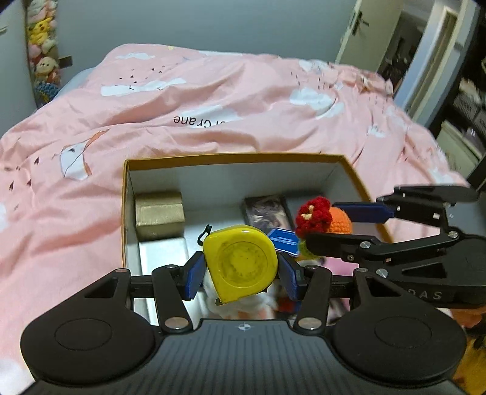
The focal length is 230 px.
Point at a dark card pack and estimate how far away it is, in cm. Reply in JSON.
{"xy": [267, 211], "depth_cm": 30.6}
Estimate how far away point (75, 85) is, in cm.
58.4
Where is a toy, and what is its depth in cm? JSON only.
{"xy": [342, 223], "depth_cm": 15.3}
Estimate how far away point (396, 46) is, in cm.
270.8
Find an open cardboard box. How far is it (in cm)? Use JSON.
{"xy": [231, 158], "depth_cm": 22.6}
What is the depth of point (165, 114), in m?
0.410
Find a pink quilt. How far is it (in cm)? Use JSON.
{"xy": [213, 97], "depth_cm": 45.2}
